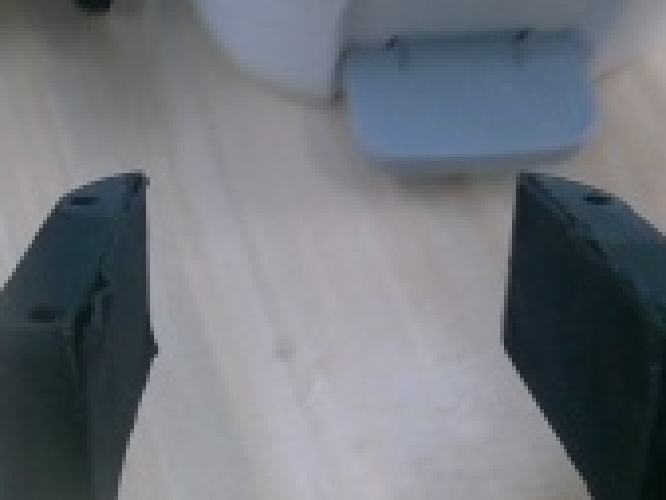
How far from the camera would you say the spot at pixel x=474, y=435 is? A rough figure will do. 236mm
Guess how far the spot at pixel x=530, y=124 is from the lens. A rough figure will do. 238mm
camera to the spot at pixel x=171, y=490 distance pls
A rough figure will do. 227mm
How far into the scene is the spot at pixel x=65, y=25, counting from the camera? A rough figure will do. 280mm
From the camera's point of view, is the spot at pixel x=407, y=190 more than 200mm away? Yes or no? yes
